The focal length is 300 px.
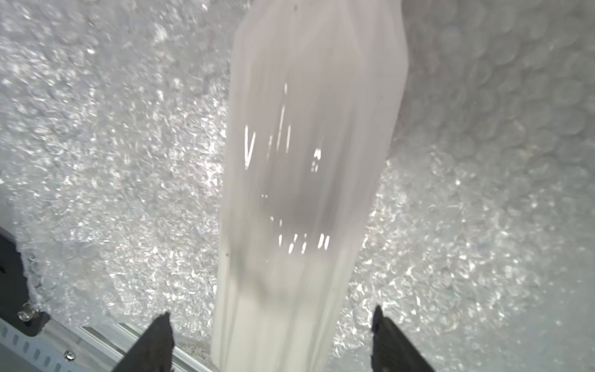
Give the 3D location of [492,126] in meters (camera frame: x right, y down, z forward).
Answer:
(0.086, -0.025, 0.137)

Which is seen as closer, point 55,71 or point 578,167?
point 578,167

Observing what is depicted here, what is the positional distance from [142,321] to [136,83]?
0.538ft

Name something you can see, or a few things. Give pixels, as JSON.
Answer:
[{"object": "vase", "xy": [306, 153]}]

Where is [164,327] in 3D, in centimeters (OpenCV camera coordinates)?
(-3.9, 3.8, 9.1)

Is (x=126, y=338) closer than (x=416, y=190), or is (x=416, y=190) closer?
(x=416, y=190)

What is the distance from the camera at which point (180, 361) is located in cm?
23.9

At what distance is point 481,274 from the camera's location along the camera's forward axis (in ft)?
0.55

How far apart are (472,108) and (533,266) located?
0.275ft

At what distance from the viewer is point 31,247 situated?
8.61 inches

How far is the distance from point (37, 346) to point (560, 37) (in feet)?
1.32

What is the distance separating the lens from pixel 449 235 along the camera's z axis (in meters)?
0.16

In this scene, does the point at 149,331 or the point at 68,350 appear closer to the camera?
the point at 149,331

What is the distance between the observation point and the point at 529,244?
15.6 cm

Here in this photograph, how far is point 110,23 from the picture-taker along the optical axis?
145 millimetres

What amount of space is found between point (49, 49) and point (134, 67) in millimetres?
52

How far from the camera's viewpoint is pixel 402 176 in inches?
6.00

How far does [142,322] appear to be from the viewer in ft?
0.75
